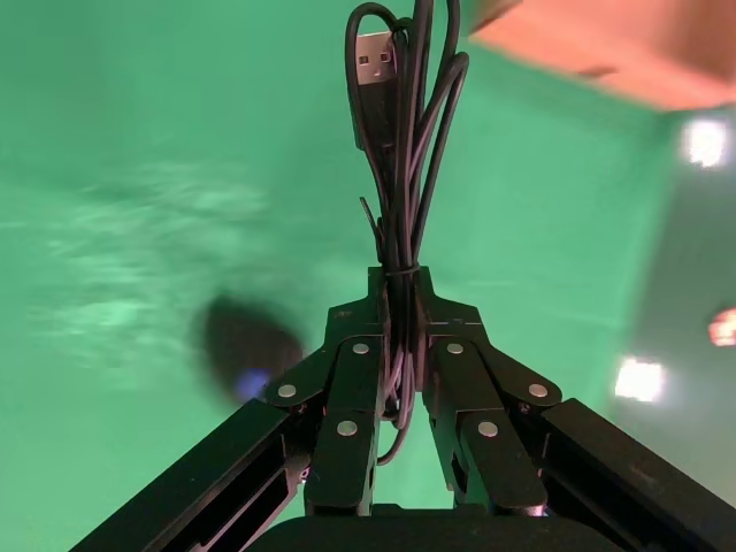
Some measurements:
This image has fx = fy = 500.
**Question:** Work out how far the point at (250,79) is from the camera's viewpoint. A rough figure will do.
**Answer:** 29 cm

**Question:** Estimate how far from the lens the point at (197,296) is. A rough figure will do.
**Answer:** 31 cm

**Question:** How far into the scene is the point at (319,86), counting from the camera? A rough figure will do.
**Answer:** 30 cm

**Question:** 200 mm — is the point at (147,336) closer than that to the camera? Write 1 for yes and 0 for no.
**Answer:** 0

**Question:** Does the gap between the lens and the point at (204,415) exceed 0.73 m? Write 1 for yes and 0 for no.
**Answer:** 0

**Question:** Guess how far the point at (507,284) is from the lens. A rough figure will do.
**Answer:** 36 cm

